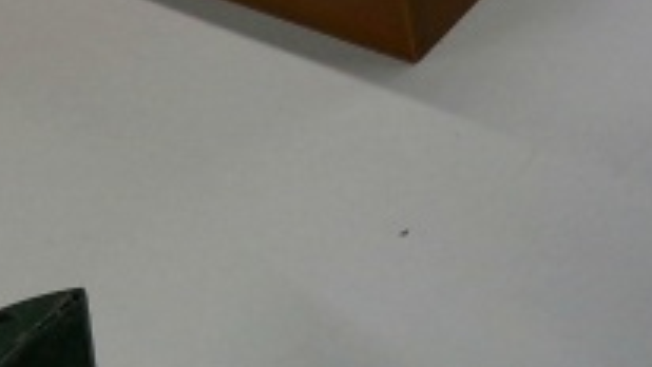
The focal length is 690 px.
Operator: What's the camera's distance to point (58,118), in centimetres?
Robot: 20.0 centimetres
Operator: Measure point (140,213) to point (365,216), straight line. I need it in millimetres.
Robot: 56 millimetres
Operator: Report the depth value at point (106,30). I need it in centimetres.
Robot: 22.4 centimetres
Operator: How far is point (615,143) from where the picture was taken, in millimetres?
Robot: 147 millimetres
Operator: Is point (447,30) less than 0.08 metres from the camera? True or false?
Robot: False
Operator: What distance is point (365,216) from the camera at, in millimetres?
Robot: 150 millimetres
